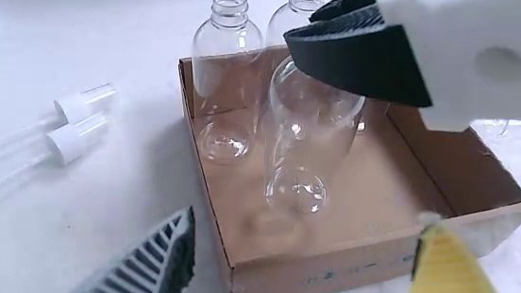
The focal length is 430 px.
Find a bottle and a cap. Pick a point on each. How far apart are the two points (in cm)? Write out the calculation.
Bottle: at (228, 41), depth ≈ 26.7 cm
Cap: at (69, 142), depth ≈ 33.8 cm
Difference across the image ≈ 14.2 cm
Depth difference = 33.8 - 26.7 = 7.1 cm
Distance = √(difference across the image² + depth difference²) = √(14.2² + 7.1²) = 15.9 cm
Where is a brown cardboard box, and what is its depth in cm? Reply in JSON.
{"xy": [402, 170], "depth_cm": 34.6}
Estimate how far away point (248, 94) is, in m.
0.308
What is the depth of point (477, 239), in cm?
26.0
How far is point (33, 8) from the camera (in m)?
0.494
